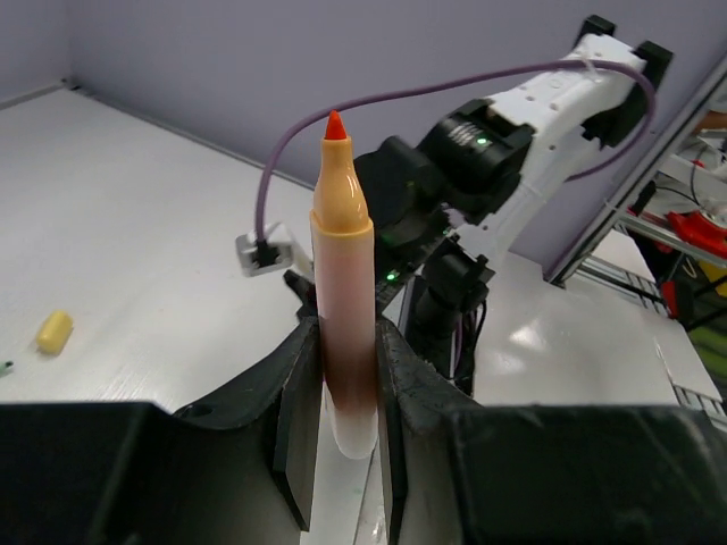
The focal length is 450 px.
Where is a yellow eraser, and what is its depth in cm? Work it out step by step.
Pixel: (53, 332)
Edge pixels: (43, 354), (65, 313)
Apparent size = √((65 − 43)² + (354 − 313)²) = 47 px
Real size ≈ 4.4 cm
Depth = focal length × real size ÷ apparent size = 450 × 4.4 ÷ 47 = 42.1 cm
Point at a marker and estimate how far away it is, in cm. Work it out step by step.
Pixel: (344, 284)
Edge pixels: (316, 287), (374, 282)
Apparent size = √((374 − 316)² + (287 − 282)²) = 58 px
Real size ≈ 1.6 cm
Depth = focal length × real size ÷ apparent size = 450 × 1.6 ÷ 58 = 12.4 cm
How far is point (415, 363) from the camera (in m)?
0.10
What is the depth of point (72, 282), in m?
0.51
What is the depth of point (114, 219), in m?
0.61
